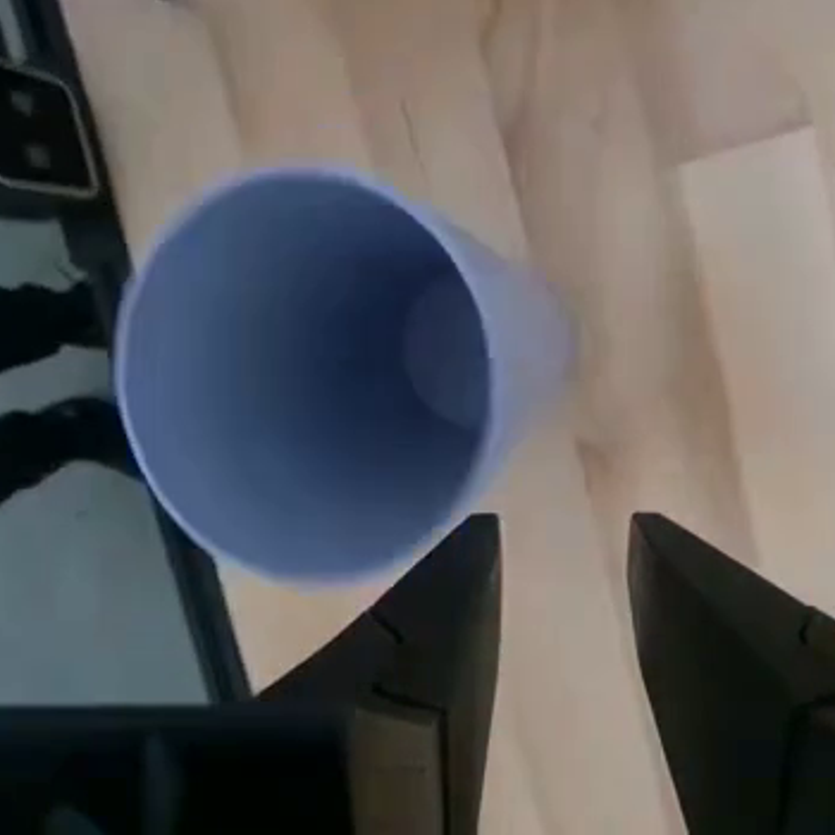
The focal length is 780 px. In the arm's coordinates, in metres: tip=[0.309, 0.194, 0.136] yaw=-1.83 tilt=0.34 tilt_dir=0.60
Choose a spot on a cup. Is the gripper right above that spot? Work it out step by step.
Cup: pixel (347, 347)
Going straight down, the gripper lands at: (652, 406)
Offset right in the image ≈ -0.081 m
Offset up in the image ≈ 0.021 m
Image right, in the arm's axes = (cos(yaw), sin(yaw)) = (cos(-1.83), sin(-1.83)) = (-0.256, -0.967)
Image up, in the arm's axes = (-sin(yaw), cos(yaw)) = (0.967, -0.256)
Move = offset right × image right + offset up × image up = -0.081 × (-0.256, -0.967) + 0.021 × (0.967, -0.256) = (0.041, 0.073) m
New position = tip + move = (0.309, 0.194) + (0.041, 0.073) = (0.350, 0.267) m
Distance to move = √(0.041² + 0.073²) = 0.084 m
Lined up (within 0.02 m)? 0.084 ≥ 0.02, so no
